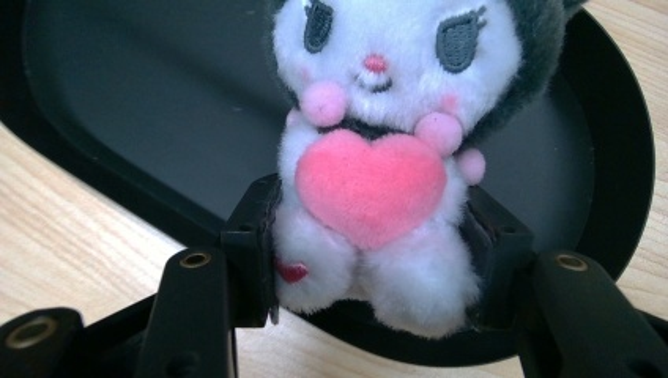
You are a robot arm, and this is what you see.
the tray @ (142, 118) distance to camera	17 centimetres
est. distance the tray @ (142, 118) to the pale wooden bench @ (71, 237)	7 centimetres
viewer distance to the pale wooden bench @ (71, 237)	17 centimetres
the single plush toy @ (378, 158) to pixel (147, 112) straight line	14 centimetres
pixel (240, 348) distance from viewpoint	16 centimetres
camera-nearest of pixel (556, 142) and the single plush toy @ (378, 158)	the single plush toy @ (378, 158)
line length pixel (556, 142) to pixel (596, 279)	11 centimetres
